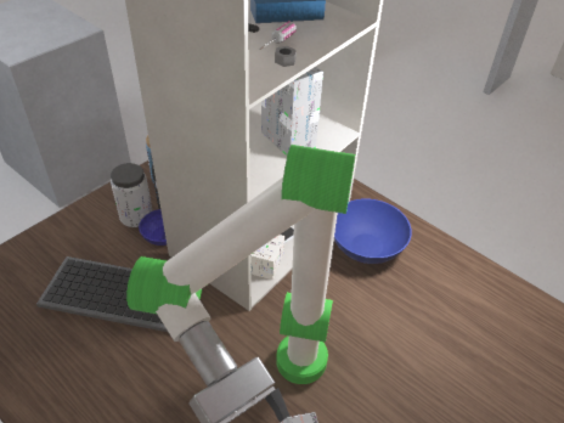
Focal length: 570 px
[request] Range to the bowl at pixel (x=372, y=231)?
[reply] Its depth is about 136.3 cm.
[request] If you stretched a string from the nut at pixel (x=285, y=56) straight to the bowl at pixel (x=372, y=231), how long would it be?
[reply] Somewhere around 57.9 cm.
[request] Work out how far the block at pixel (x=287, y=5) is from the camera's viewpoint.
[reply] 100.6 cm.
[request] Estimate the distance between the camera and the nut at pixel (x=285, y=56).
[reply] 91.1 cm.
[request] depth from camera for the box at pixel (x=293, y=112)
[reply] It's roughly 107.2 cm from the lens.
